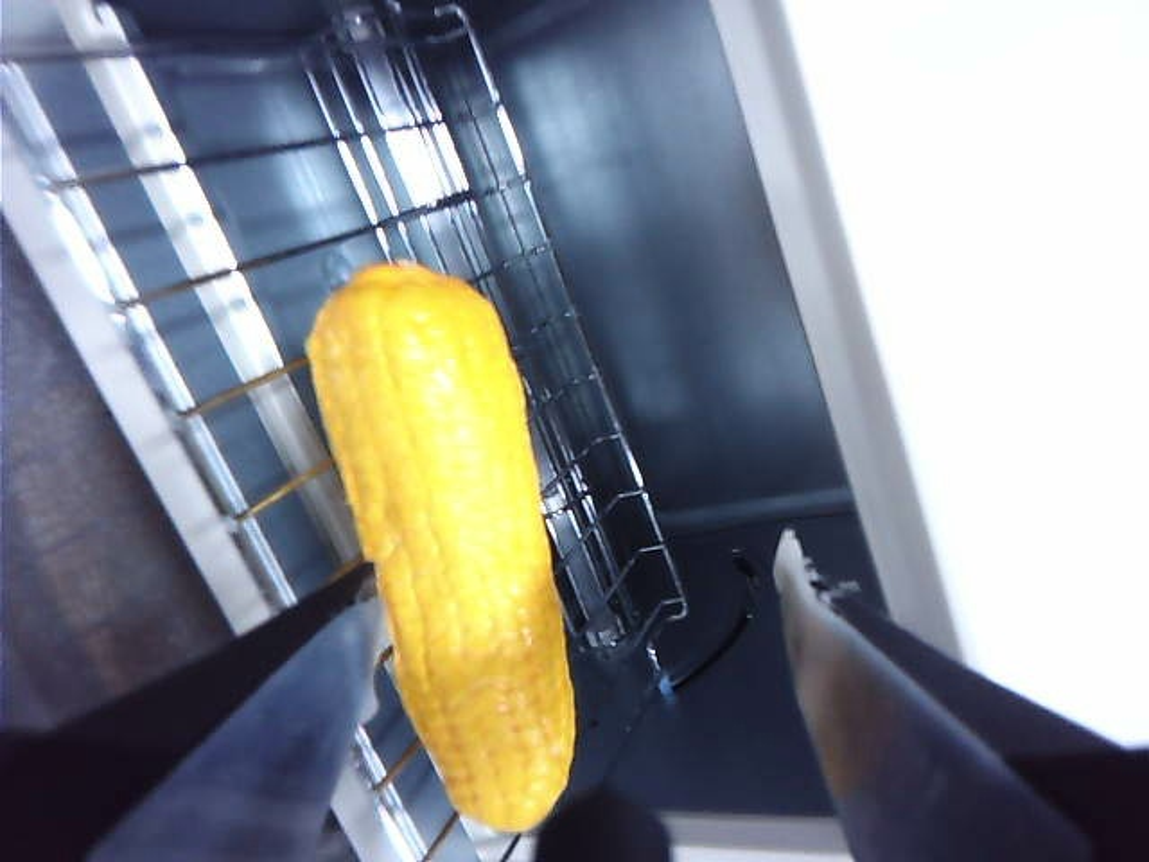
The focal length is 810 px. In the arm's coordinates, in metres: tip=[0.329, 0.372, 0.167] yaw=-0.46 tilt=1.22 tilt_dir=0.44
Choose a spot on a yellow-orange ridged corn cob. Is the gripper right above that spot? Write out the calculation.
Yellow-orange ridged corn cob: pixel (451, 541)
Spot straight below the gripper: (58, 657)
Offset right in the image: about 0.012 m
Offset up in the image: about 0.016 m
Image right, in the arm's axes = (cos(yaw), sin(yaw)) = (cos(-0.46), sin(-0.46)) = (0.896, -0.444)
Image up, in the arm's axes = (-sin(yaw), cos(yaw)) = (0.444, 0.896)
Move = offset right * image right + offset up * image up = 0.012 * (0.896, -0.444) + 0.016 * (0.444, 0.896) = (0.018, 0.009) m
Target = tip + move = (0.329, 0.372) + (0.018, 0.009) = (0.347, 0.381) m
Length of the move = sqrt(0.018^2 + 0.009^2) = 0.02012 m
Lined up (within 0.02 m)? 0.02012 >= 0.02, so no
